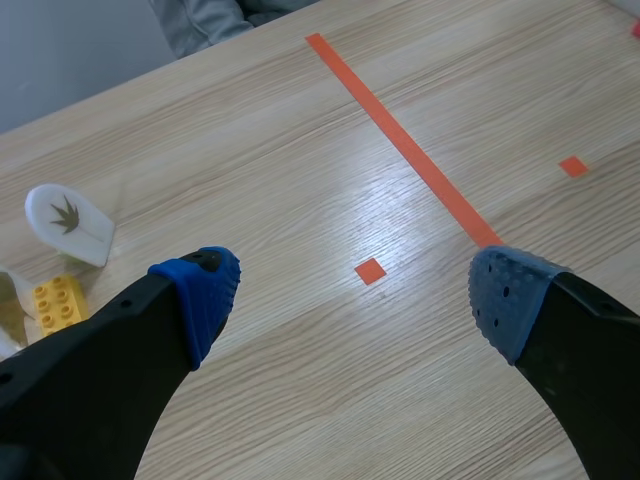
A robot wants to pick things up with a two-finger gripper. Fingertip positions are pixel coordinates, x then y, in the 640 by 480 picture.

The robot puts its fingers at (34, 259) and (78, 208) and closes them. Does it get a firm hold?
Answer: No

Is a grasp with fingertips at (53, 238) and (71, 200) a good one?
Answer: No

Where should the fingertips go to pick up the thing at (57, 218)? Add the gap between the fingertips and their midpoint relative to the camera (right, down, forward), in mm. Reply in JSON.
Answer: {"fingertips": [[50, 261], [73, 181]], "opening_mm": 76, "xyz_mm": [-209, -23, 312]}

